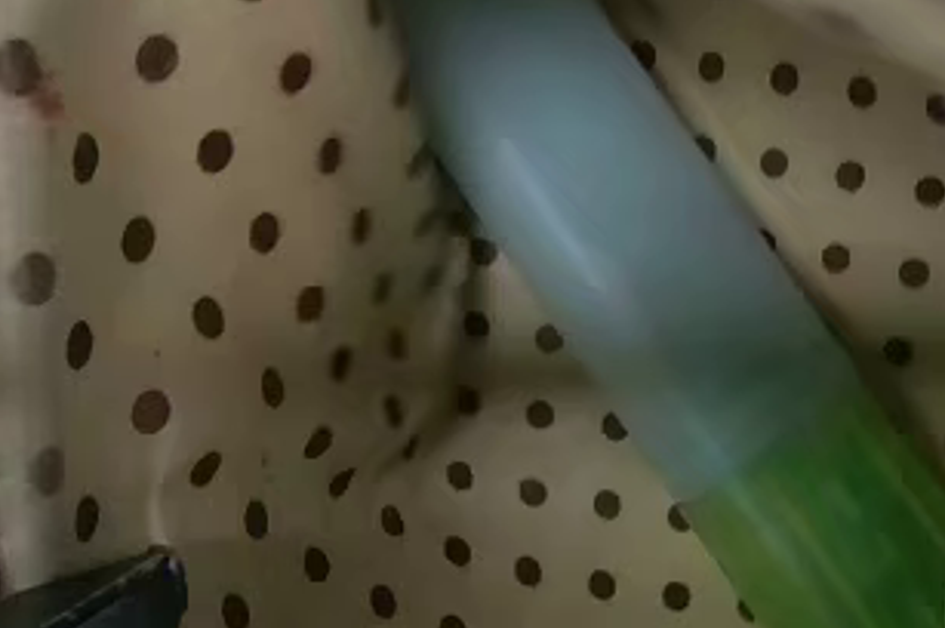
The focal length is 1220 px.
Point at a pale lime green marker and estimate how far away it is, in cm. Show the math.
Position in the image: (820, 512)
Edges: (585, 360), (759, 237)
Span in pixels = √((759 − 585)² + (360 − 237)²) = 213 px
Physical span ≈ 2.3 cm
Distance = focal length × physical span / span in pixels = 1220 × 2.3 / 213 = 13.2 cm
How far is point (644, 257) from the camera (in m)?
0.132
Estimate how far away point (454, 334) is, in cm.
13.6
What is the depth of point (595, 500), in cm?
13.2
